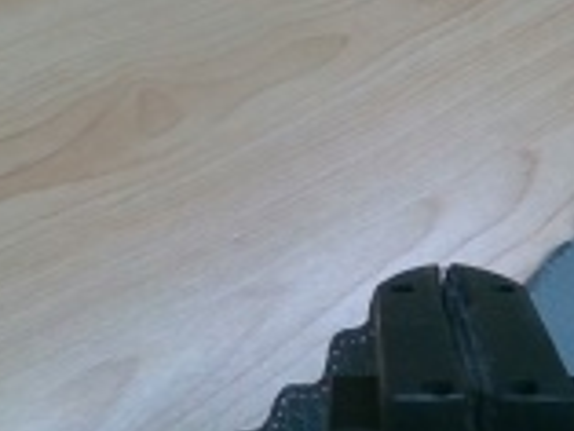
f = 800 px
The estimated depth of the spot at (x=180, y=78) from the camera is 22 cm.
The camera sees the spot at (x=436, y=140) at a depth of 21 cm.
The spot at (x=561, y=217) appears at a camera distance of 20 cm.
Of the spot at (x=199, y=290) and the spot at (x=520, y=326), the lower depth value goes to the spot at (x=520, y=326).
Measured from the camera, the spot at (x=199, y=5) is 23 cm away.
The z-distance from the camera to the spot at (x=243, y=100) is 21 cm.
